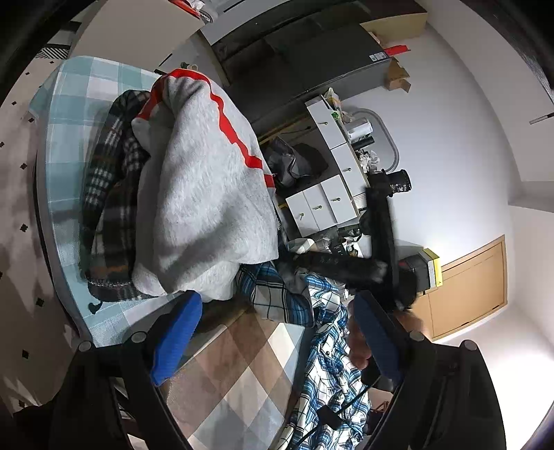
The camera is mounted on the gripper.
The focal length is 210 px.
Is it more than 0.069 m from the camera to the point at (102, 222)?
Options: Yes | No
Yes
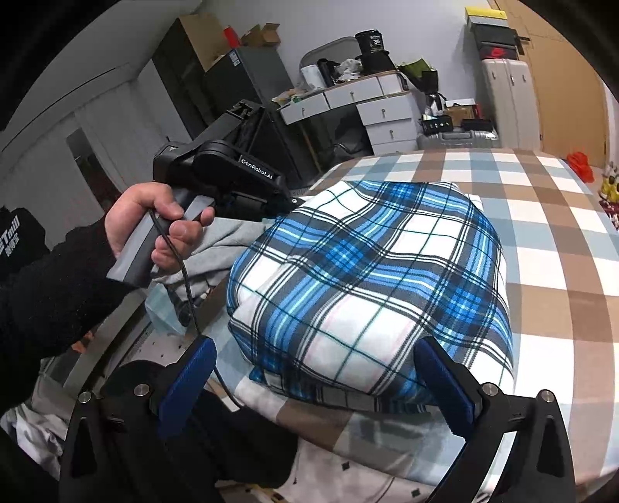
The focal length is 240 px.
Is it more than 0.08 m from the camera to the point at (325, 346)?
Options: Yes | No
Yes
